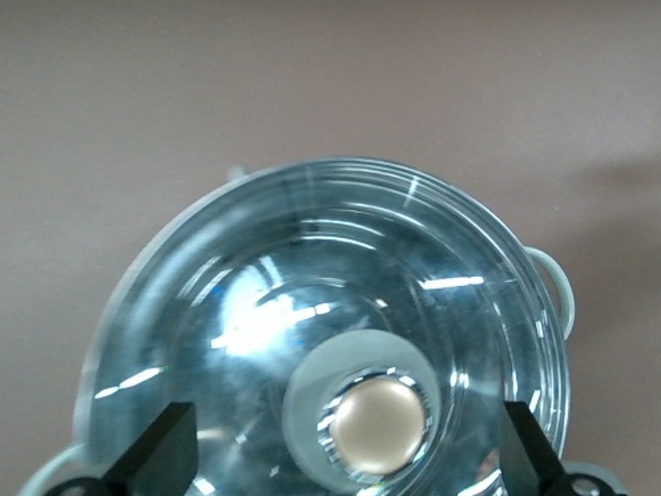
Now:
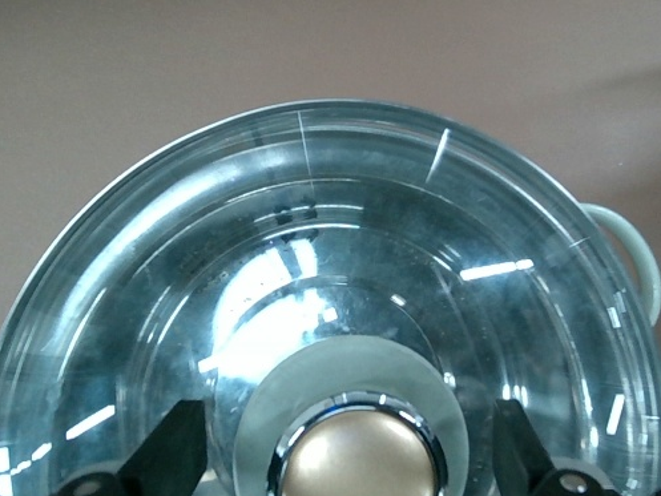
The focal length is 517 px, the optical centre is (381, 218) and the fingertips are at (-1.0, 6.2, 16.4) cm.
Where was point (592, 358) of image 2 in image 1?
[521, 358]
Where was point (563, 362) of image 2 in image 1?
[499, 358]
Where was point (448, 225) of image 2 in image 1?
[418, 244]
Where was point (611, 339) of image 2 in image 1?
[536, 347]
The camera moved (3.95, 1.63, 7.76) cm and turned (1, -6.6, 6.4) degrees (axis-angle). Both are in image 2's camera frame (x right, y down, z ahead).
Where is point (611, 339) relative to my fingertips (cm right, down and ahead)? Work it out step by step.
Match in image 1: (536, 347)
Lens distortion: small
With the camera's turn undone = (536, 347) rotated by (-1, 6.6, -6.4) degrees = (619, 340)
Disparity in x = 619 − 611 = 8 px, too small to triangulate
Depth by eye ≈ 18.7 cm
Right of the camera = (x − centre x) × depth ÷ focal length = (611 − 381) × 18.7 ÷ 517 = 8.3 cm
Down from the camera = (y − centre y) × depth ÷ focal length = (339 − 218) × 18.7 ÷ 517 = 4.4 cm
Offset = (right, down, depth) − fingertips = (8.3, 4.4, 18.7) − (-1.0, 6.2, 16.4) = (9.3, -1.8, 2.3) cm
Would closing now pinch that exact spot? no
